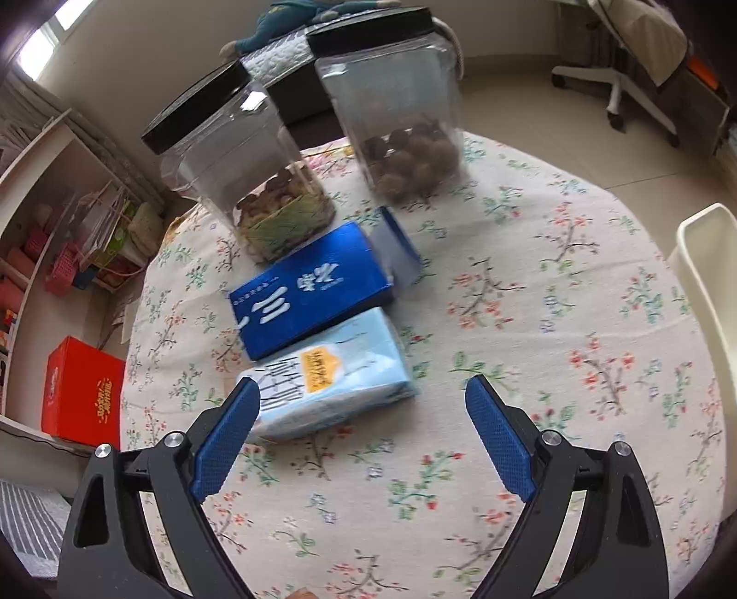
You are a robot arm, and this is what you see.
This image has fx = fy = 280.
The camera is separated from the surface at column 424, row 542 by 12.4 centimeters.
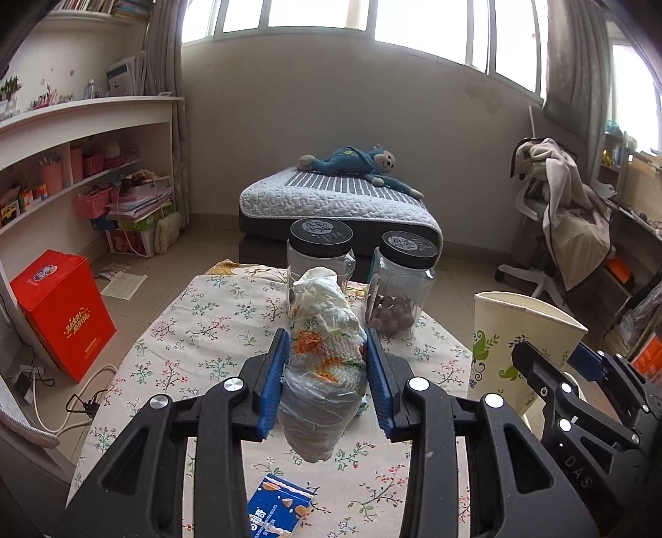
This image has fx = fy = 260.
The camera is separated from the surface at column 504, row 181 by 108.7 centimeters.
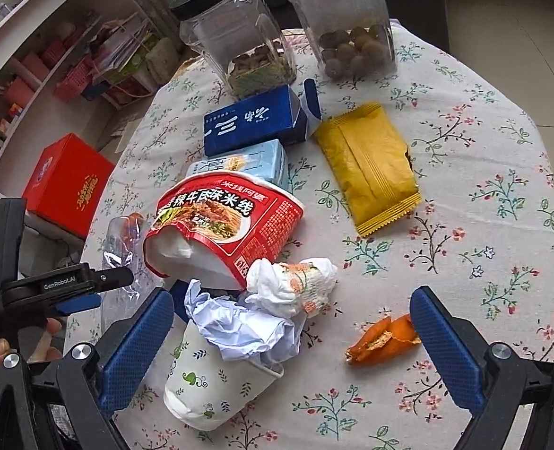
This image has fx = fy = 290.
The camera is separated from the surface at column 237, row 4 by 24.1 centimeters.
